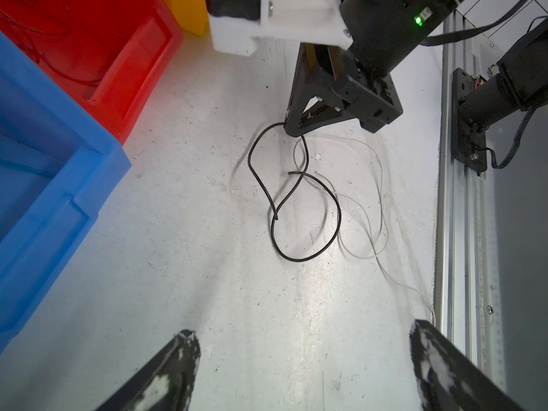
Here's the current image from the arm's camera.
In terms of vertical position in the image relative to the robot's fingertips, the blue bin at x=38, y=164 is further up.
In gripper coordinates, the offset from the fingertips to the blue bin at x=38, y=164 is 177mm left, 39mm up and 95mm forward.
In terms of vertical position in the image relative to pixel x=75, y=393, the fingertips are further up.
